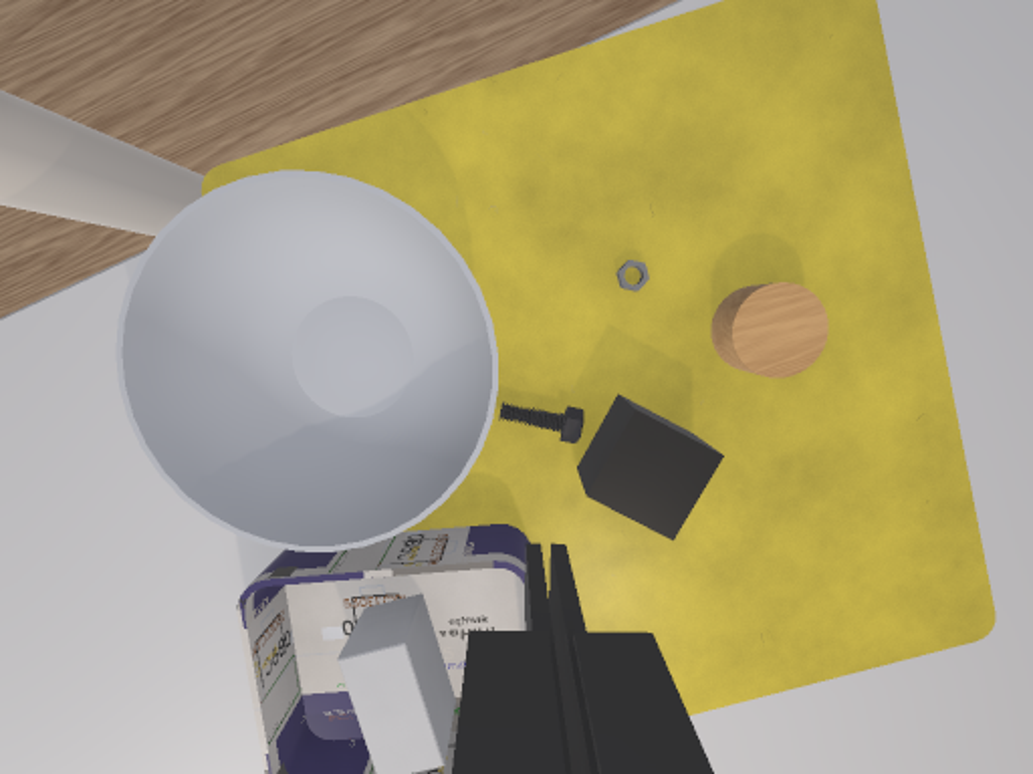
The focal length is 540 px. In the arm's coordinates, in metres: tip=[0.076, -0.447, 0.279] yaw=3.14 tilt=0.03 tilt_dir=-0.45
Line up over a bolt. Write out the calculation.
Bolt: pixel (549, 420)
Going straight down, the gripper lands at: (532, 421)
Offset right in the image ≈ 0.010 m
Offset up in the image ≈ 0.001 m
Image right, in the arm's axes = (cos(yaw), sin(yaw)) = (cos(3.14), sin(3.14)) = (-1.000, 0.002)
Image up, in the arm's axes = (-sin(yaw), cos(yaw)) = (-0.002, -1.000)
Move = offset right × image right + offset up × image up = 0.010 × (-1.000, 0.002) + 0.001 × (-0.002, -1.000) = (-0.010, -0.001) m
New position = tip + move = (0.076, -0.447) + (-0.010, -0.001) = (0.066, -0.448) m
Length of the move = √((-0.010)² + (-0.001)²) = 0.010 m
Lined up before moving (within 0.02 m)? 0.010 < 0.02, so yes
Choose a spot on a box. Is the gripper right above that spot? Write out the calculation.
Box: pixel (400, 686)
Going straight down, the gripper lands at: (532, 421)
Offset right in the image ≈ -0.070 m
Offset up in the image ≈ -0.140 m
Image right, in the arm's axes = (cos(yaw), sin(yaw)) = (cos(3.14), sin(3.14)) = (-1.000, 0.002)
Image up, in the arm's axes = (-sin(yaw), cos(yaw)) = (-0.002, -1.000)
Move = offset right × image right + offset up × image up = -0.070 × (-1.000, 0.002) + (-0.140) × (-0.002, -1.000) = (0.070, 0.140) m
New position = tip + move = (0.076, -0.447) + (0.070, 0.140) = (0.146, -0.307) m
Length of the move = √(0.070² + 0.140²) = 0.157 m
Lined up (within 0.02 m)? 0.157 ≥ 0.02, so no
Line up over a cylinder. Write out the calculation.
Cylinder: pixel (769, 329)
Going straight down, the gripper lands at: (532, 421)
Offset right in the image ≈ 0.125 m
Offset up in the image ≈ 0.056 m
Image right, in the arm's axes = (cos(yaw), sin(yaw)) = (cos(3.14), sin(3.14)) = (-1.000, 0.002)
Image up, in the arm's axes = (-sin(yaw), cos(yaw)) = (-0.002, -1.000)
Move = offset right × image right + offset up × image up = 0.125 × (-1.000, 0.002) + 0.056 × (-0.002, -1.000) = (-0.125, -0.056) m
New position = tip + move = (0.076, -0.447) + (-0.125, -0.056) = (-0.049, -0.503) m
Length of the move = √((-0.125)² + (-0.056)²) = 0.137 m
Lined up before moving (within 0.02 m)? 0.137 ≥ 0.02, so no
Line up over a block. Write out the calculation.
Block: pixel (646, 468)
Going straight down, the gripper lands at: (532, 421)
Offset right in the image ≈ 0.059 m
Offset up in the image ≈ -0.016 m
Image right, in the arm's axes = (cos(yaw), sin(yaw)) = (cos(3.14), sin(3.14)) = (-1.000, 0.002)
Image up, in the arm's axes = (-sin(yaw), cos(yaw)) = (-0.002, -1.000)
Move = offset right × image right + offset up × image up = 0.059 × (-1.000, 0.002) + (-0.016) × (-0.002, -1.000) = (-0.059, 0.016) m
New position = tip + move = (0.076, -0.447) + (-0.059, 0.016) = (0.017, -0.431) m
Length of the move = √((-0.059)² + 0.016²) = 0.061 m
Lined up before moving (within 0.02 m)? 0.061 ≥ 0.02, so no
